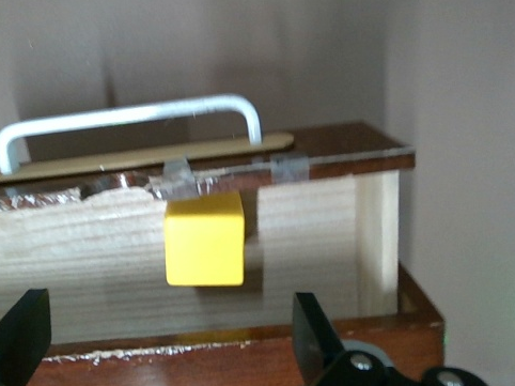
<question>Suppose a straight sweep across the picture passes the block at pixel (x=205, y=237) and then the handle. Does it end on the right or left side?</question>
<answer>Left.</answer>
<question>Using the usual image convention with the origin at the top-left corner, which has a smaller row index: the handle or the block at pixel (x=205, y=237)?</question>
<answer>The handle.</answer>
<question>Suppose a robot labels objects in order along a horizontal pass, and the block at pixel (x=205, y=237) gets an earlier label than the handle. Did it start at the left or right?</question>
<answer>Right.</answer>
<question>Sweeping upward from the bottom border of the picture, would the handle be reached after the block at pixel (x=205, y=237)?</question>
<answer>Yes.</answer>
